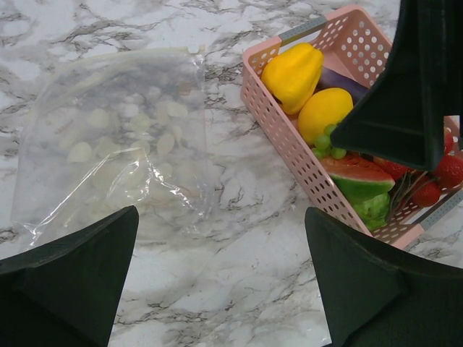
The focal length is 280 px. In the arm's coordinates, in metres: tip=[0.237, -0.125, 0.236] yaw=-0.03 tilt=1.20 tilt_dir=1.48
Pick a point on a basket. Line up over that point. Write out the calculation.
Basket: at (354, 46)
Spot straight below the gripper: (200, 247)
Error right in the picture ≈ 0.226 m
Error up in the picture ≈ 0.304 m
Picture right, in the arm's axes = (cos(yaw), sin(yaw)) = (cos(-0.03), sin(-0.03)) = (1.000, -0.030)
Picture up, in the arm's axes = (-sin(yaw), cos(yaw)) = (0.030, 1.000)
Move = error right * picture right + error up * picture up = 0.226 * (1.000, -0.030) + 0.304 * (0.030, 1.000) = (0.235, 0.297) m
New position = tip + move = (0.237, -0.125) + (0.235, 0.297) = (0.472, 0.172) m
Length of the move = sqrt(0.235^2 + 0.297^2) = 0.379 m
Already lined up (within 0.02 m)? 0.379 >= 0.02, so no
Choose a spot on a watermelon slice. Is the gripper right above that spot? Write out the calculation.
Watermelon slice: at (360, 180)
Spot straight below the gripper: (200, 247)
Error right in the picture ≈ 0.161 m
Error up in the picture ≈ 0.063 m
Picture right, in the arm's axes = (cos(yaw), sin(yaw)) = (cos(-0.03), sin(-0.03)) = (1.000, -0.030)
Picture up, in the arm's axes = (-sin(yaw), cos(yaw)) = (0.030, 1.000)
Move = error right * picture right + error up * picture up = 0.161 * (1.000, -0.030) + 0.063 * (0.030, 1.000) = (0.163, 0.058) m
New position = tip + move = (0.237, -0.125) + (0.163, 0.058) = (0.400, -0.067) m
Length of the move = sqrt(0.163^2 + 0.058^2) = 0.173 m
Lined up (within 0.02 m)? 0.173 >= 0.02, so no
